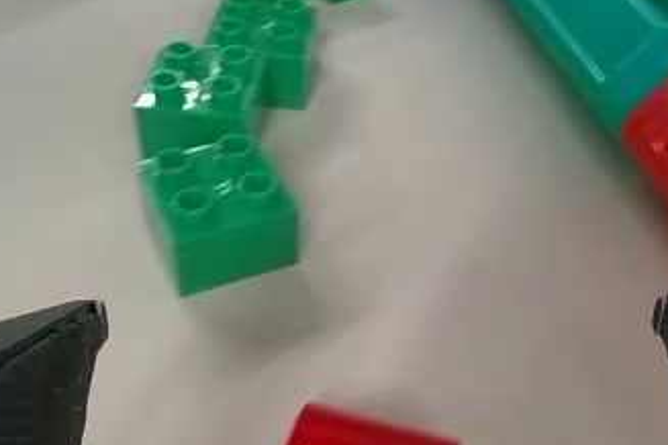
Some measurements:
Operator: Tell me the width of the green block seen at (x=225, y=221) in the real world. (Unit: mm) A rough figure will do. Number only.
Robot: 32
Operator: Estimate depth: the green block seen at (x=225, y=221). (Unit: mm) A rough figure will do. Number only.
Robot: 188
